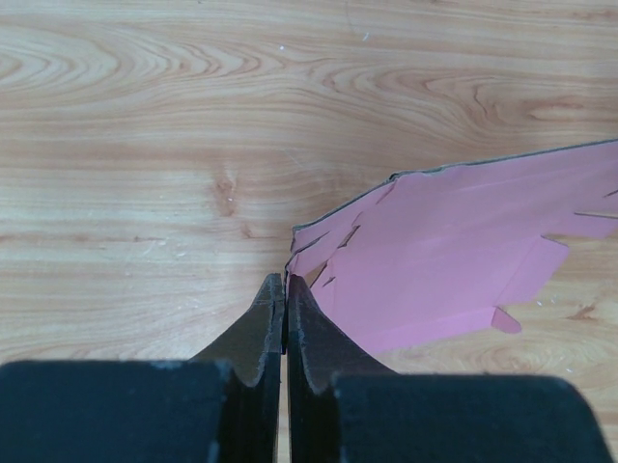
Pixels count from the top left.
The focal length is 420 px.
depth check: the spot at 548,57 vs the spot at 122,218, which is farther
The spot at 548,57.
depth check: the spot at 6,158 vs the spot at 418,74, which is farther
The spot at 418,74.
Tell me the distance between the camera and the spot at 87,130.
29 cm.
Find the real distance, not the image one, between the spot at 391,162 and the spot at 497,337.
15 cm.
